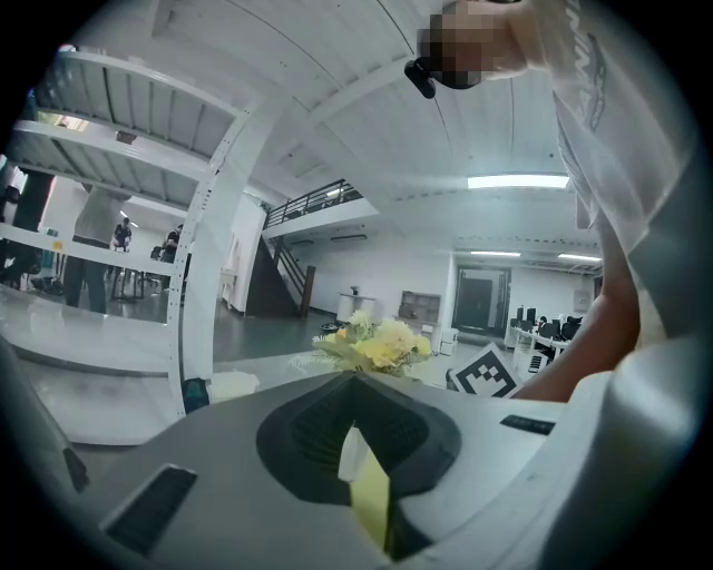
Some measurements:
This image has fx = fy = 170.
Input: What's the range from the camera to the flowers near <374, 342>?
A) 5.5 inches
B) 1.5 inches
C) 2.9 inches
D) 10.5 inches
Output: D) 10.5 inches
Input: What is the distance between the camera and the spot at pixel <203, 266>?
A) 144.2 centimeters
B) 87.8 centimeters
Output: B) 87.8 centimeters
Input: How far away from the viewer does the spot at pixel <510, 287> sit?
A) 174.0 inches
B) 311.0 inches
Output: A) 174.0 inches
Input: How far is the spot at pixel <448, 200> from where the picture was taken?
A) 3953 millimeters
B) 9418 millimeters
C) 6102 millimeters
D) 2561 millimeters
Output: D) 2561 millimeters
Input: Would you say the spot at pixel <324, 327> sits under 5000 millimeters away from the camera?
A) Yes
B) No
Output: A) Yes
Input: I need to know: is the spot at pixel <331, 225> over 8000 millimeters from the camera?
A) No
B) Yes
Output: A) No
